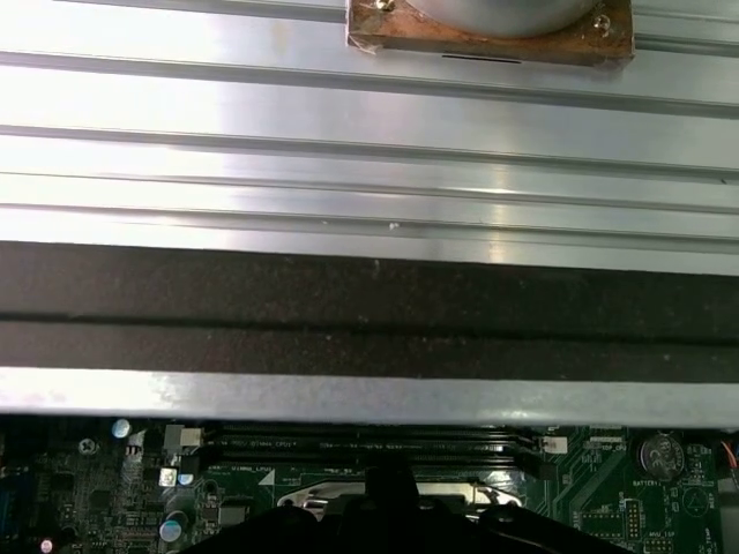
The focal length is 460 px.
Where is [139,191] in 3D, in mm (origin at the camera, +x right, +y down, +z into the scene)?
(-117, -46, 229)

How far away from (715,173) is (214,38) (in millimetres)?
289

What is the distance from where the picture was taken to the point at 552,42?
24.5 centimetres

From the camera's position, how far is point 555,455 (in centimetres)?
19.8

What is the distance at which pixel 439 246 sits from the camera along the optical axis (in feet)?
0.802

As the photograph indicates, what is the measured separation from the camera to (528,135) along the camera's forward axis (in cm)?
24.9

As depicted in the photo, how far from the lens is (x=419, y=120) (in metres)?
0.245

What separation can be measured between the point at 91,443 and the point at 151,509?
0.119ft

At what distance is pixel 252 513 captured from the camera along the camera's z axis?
184 mm

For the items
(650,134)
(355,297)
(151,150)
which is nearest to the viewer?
(355,297)

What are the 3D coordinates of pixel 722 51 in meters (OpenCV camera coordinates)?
(0.206, -0.135, 0.265)

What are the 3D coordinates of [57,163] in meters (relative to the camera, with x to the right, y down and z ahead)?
(-0.157, -0.060, 0.226)

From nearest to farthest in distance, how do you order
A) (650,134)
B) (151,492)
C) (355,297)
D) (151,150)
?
1. (355,297)
2. (151,492)
3. (151,150)
4. (650,134)

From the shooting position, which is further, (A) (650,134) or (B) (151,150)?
(A) (650,134)

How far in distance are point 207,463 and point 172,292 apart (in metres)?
0.154

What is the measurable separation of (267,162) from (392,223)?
72 millimetres

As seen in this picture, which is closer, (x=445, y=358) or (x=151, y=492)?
(x=445, y=358)

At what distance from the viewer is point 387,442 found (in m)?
0.192

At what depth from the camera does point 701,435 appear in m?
0.202

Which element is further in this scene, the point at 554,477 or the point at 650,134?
the point at 650,134

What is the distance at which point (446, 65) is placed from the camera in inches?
9.78

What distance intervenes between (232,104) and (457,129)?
0.120m

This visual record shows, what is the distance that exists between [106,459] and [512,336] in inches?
7.55
